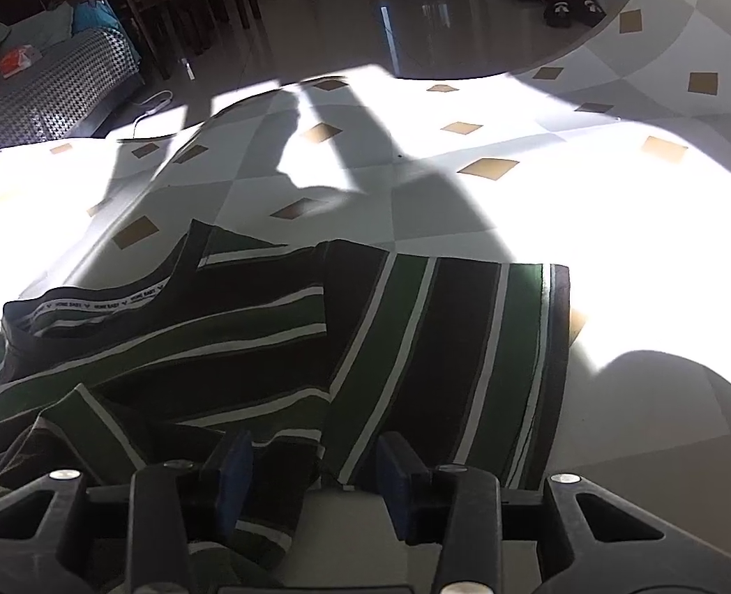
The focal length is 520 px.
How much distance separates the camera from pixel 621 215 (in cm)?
35.5

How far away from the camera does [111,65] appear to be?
1754 millimetres

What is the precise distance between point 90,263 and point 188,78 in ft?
6.33

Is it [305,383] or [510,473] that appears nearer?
[510,473]

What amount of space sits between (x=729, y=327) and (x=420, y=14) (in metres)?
2.54

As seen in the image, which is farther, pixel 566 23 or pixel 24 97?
pixel 566 23

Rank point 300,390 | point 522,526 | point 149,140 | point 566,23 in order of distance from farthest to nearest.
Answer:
point 566,23
point 149,140
point 300,390
point 522,526

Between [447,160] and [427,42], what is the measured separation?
1.76 meters

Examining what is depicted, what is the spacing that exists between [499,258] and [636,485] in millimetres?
181

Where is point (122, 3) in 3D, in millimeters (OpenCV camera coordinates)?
(-1029, -1315, 1841)

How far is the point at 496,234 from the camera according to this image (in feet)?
1.20

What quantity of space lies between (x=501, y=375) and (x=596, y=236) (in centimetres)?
14.4

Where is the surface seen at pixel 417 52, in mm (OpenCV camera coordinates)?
(218, -949, 1864)

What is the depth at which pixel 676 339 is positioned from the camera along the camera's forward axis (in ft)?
0.86

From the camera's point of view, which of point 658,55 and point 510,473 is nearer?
point 510,473

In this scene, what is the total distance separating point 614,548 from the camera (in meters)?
0.06

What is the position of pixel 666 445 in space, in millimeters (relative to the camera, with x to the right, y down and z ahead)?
(150, 70, 219)

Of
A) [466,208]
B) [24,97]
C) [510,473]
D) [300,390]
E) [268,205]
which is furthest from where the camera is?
[24,97]

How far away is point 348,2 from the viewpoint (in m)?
2.89

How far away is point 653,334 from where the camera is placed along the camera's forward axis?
0.27m

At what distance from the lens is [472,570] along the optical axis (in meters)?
0.06

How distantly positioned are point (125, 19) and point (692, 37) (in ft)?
7.19

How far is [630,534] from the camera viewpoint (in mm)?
72
